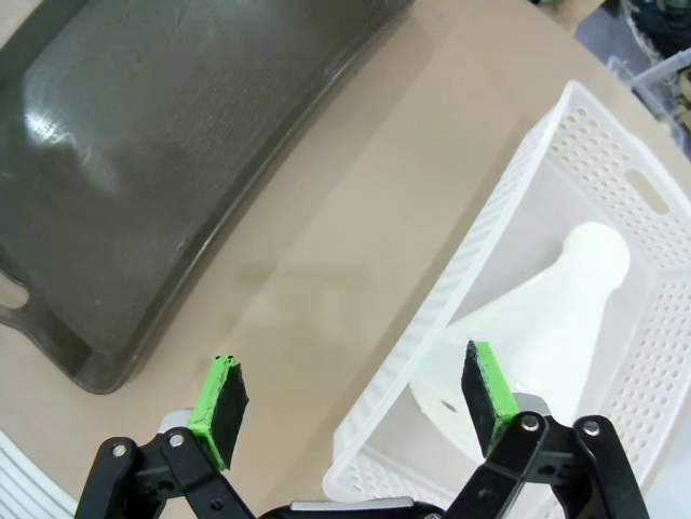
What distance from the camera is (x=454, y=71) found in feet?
0.909

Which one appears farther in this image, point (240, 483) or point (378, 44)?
point (378, 44)

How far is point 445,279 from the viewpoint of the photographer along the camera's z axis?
23.9cm

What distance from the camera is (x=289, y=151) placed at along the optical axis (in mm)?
255

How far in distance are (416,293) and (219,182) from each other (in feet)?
0.491

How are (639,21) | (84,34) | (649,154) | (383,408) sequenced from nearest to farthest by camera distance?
1. (383,408)
2. (649,154)
3. (84,34)
4. (639,21)

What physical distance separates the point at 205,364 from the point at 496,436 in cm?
19.4

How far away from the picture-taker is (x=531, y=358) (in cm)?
19.1

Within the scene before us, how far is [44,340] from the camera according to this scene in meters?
0.203

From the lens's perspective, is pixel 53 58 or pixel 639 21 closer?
pixel 53 58

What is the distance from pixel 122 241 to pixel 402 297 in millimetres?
192

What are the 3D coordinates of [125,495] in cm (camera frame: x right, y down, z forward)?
(-5.4, 5.5, 7.4)

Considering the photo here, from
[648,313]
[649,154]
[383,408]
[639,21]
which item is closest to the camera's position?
[383,408]

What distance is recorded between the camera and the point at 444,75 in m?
0.276

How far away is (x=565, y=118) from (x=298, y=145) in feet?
0.637

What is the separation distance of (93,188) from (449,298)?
9.63 inches

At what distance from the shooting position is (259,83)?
0.252 m

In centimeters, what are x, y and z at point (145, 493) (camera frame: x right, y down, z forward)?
(-5.4, 6.0, 8.3)

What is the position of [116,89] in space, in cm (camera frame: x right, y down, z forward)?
(-17.5, -13.7, 23.8)

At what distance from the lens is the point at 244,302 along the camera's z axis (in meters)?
0.244

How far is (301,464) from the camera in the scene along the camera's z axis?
0.790 feet

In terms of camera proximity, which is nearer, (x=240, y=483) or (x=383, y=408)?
(x=383, y=408)

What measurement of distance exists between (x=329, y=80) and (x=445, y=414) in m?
0.231
